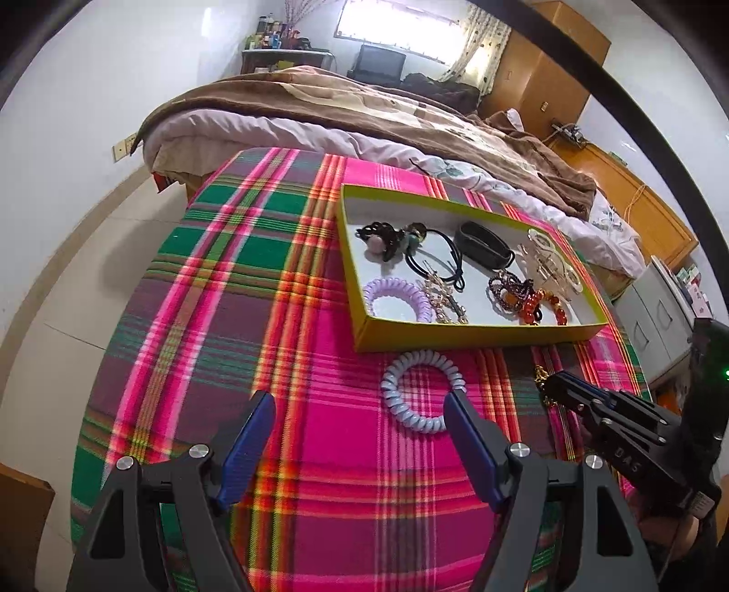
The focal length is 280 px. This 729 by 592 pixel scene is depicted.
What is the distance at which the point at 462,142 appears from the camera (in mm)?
825

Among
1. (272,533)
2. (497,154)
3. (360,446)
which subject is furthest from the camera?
(497,154)

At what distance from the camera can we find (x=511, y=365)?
0.19m

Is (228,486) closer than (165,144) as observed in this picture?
Yes

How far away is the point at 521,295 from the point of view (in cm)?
22.5

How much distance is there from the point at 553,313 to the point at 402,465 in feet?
0.75

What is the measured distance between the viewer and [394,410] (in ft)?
0.48

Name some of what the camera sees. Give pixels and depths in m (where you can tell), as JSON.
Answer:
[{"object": "yellow-green tray", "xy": [474, 336], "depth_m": 0.170}, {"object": "plaid-covered round table", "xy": [255, 283], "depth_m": 0.182}, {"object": "pale blue spiral hair tie", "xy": [421, 391]}, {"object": "brown blanket", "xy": [364, 109], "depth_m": 0.785}]

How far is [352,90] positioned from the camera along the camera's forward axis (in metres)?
0.95

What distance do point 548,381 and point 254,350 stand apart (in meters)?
0.21

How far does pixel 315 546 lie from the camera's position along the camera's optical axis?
98 millimetres

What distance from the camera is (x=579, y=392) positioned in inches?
5.95

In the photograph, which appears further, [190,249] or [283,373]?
[190,249]

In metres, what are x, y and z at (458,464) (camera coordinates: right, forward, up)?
(0.055, 0.139, -0.084)

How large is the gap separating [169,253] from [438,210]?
0.25m

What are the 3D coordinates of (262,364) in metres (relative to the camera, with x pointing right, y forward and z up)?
(-0.055, 0.149, -0.025)

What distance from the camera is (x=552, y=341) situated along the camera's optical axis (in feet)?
0.70

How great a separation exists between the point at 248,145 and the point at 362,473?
0.68 metres
